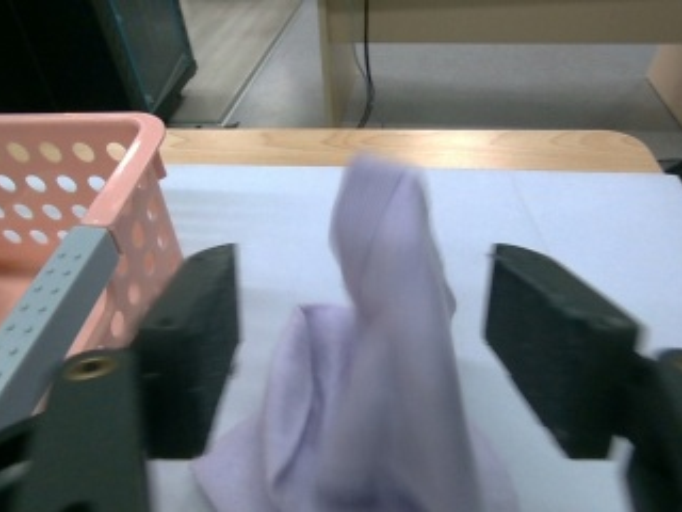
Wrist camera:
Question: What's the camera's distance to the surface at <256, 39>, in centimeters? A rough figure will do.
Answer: That's 228 centimeters.

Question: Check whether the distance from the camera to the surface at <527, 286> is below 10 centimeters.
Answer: Yep.

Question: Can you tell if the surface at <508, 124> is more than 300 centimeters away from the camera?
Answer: Nope.

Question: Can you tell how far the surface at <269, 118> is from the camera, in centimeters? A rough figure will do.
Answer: Roughly 170 centimeters from the viewpoint.

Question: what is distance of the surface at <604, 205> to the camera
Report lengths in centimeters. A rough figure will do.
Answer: Roughly 25 centimeters from the viewpoint.

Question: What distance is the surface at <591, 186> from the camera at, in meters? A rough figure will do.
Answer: Maybe 0.26 meters.

